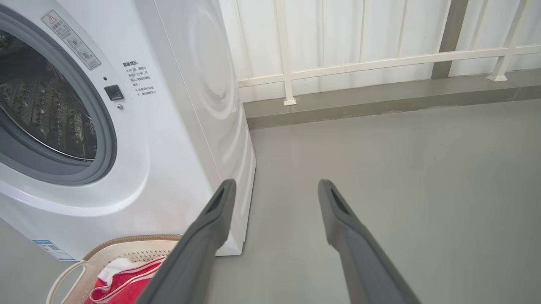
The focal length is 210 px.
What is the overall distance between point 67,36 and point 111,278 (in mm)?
467

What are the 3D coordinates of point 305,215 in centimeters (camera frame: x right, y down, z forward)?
(11.4, 14.5, 67.2)

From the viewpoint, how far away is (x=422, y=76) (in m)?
1.248

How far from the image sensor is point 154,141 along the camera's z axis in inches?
13.60

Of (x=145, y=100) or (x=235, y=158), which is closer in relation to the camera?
(x=145, y=100)

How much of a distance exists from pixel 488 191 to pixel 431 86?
81.3cm

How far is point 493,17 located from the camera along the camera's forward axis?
38.90 inches

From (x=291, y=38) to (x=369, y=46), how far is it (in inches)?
16.71

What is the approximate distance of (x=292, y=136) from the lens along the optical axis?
3.629ft

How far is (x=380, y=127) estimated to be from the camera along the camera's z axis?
1038 mm

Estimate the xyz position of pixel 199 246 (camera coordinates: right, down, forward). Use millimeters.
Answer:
(-24, 26, 71)

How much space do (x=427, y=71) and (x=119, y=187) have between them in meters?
1.635

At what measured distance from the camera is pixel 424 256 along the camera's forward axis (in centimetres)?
50.4

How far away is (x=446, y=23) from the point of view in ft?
3.327

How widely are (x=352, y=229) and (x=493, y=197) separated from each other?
836 millimetres

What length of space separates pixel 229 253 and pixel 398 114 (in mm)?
1115

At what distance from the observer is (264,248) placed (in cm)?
59.7

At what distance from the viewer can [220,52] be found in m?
0.547

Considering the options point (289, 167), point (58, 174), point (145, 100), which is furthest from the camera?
point (289, 167)

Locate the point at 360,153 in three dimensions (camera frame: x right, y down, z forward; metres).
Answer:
(0.389, -0.075, 0.891)

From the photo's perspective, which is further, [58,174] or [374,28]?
[374,28]

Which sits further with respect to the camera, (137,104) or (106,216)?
(106,216)

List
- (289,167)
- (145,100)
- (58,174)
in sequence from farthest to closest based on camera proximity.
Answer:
1. (289,167)
2. (58,174)
3. (145,100)
